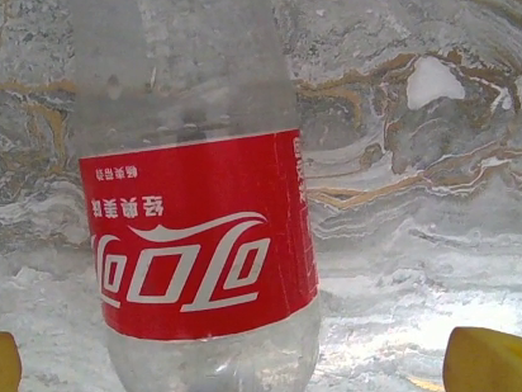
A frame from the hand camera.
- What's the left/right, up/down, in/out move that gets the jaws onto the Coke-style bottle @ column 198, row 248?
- Left: 0.7 cm, up: 0.7 cm and forward: 2.6 cm
